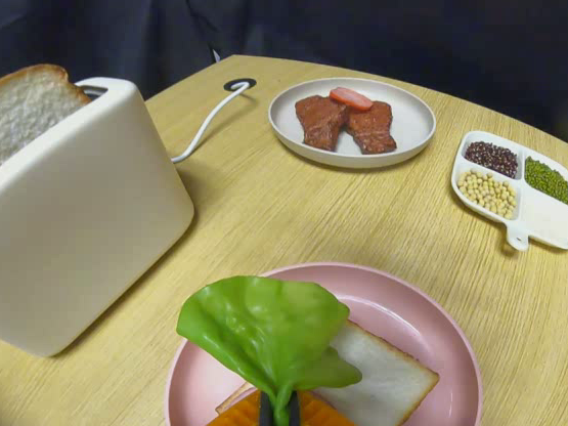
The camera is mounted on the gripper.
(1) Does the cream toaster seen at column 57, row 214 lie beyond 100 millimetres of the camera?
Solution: Yes.
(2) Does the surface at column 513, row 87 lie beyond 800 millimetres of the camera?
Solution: No.
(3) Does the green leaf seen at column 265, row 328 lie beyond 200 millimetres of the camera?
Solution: No.
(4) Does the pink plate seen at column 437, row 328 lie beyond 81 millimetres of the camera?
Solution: Yes.
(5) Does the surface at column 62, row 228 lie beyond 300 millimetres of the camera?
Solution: No.
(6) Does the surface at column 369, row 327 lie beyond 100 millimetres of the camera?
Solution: Yes.
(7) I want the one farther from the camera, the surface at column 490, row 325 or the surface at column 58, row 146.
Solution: surface at column 490, row 325
